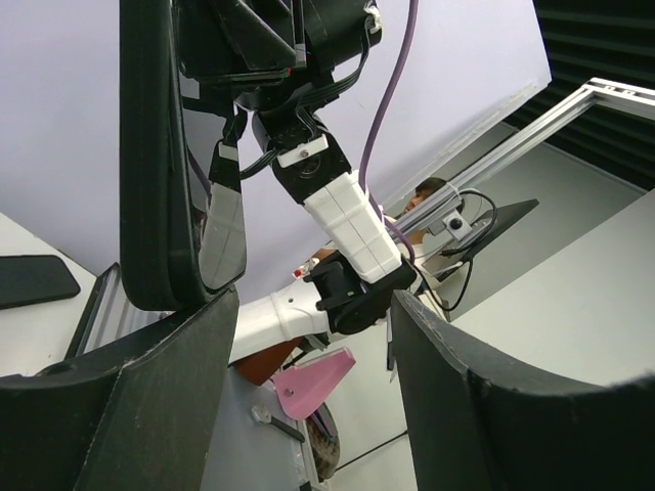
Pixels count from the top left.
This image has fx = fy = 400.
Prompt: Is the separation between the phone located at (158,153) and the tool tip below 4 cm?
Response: No

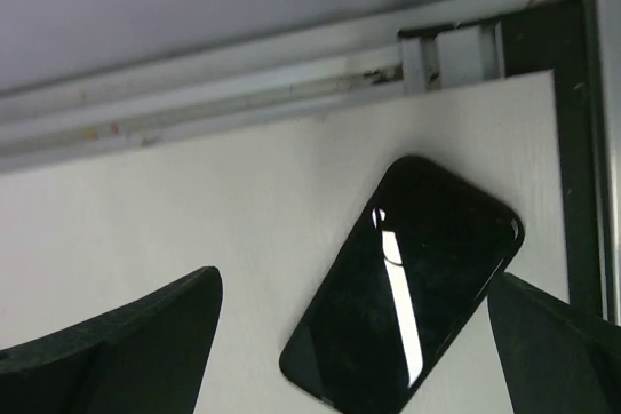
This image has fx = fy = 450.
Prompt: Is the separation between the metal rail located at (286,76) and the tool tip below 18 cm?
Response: Yes

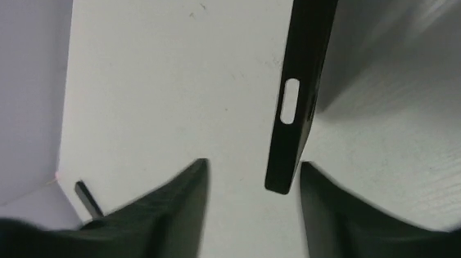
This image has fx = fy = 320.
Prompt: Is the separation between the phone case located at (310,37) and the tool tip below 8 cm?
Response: Yes

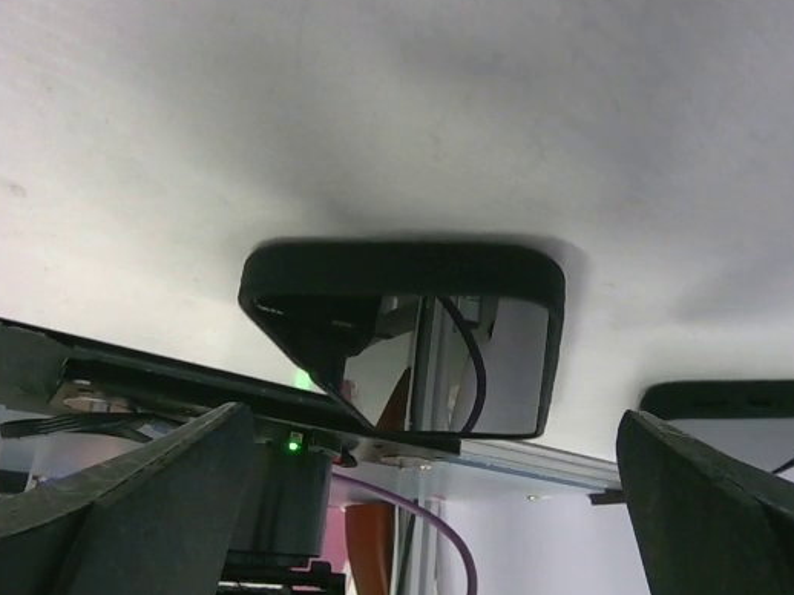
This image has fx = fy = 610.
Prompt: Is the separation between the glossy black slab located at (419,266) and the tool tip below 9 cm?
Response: Yes

